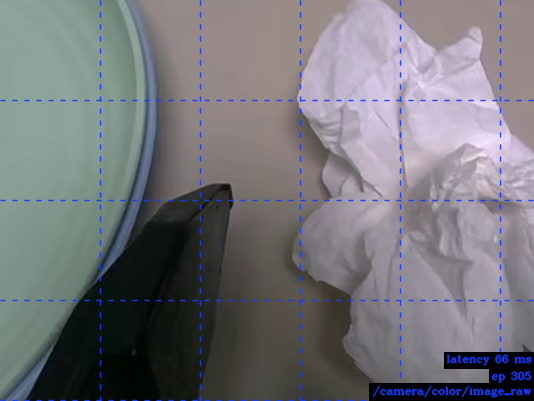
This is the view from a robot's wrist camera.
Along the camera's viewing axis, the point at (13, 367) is 5.7 inches out.
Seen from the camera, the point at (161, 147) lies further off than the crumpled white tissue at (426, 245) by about 2.0 inches.
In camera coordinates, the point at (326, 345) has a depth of 6.3 inches.
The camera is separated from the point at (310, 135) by 7.2 inches.
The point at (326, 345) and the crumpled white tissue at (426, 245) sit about 1.6 inches from each other.
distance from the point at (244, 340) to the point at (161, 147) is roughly 2.5 inches
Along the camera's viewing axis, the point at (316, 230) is 6.0 inches out.
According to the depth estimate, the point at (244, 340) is 6.4 inches from the camera.
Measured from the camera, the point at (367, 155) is 6.0 inches away.
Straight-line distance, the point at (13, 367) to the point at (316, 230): 2.9 inches.
